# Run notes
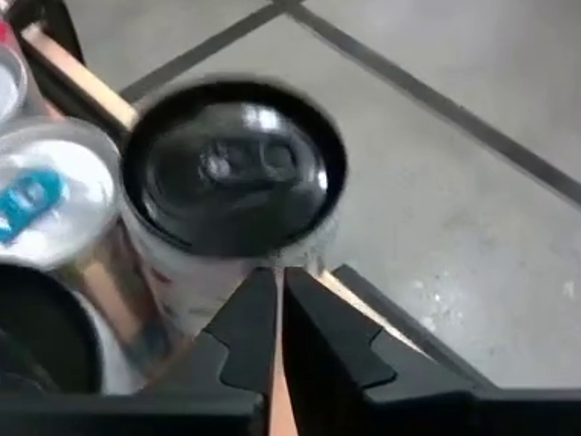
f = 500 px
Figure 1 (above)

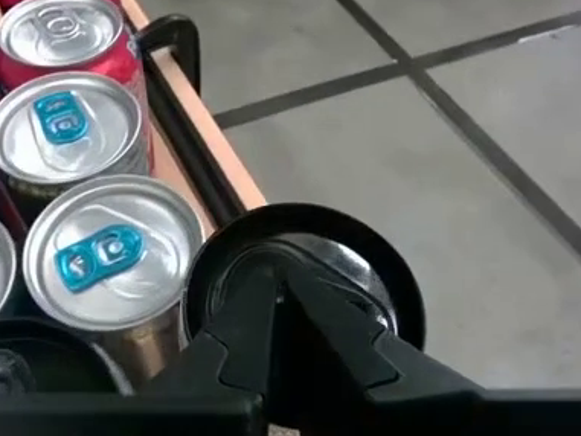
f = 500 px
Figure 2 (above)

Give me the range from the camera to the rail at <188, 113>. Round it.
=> 0.4 metres
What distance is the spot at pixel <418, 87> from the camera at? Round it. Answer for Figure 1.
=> 1.6 metres
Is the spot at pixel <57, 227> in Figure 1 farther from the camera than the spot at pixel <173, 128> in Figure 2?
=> no
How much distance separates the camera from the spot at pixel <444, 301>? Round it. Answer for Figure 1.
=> 1.2 metres
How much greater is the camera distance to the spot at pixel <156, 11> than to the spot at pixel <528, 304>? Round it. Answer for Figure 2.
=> 0.5 metres
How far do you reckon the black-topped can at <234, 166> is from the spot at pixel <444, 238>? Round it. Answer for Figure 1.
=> 1.3 metres
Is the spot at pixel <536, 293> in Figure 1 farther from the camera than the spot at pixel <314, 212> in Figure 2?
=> yes
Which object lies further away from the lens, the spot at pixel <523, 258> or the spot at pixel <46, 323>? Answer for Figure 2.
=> the spot at pixel <523, 258>
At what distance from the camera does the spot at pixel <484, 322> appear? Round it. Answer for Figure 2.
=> 1.3 metres
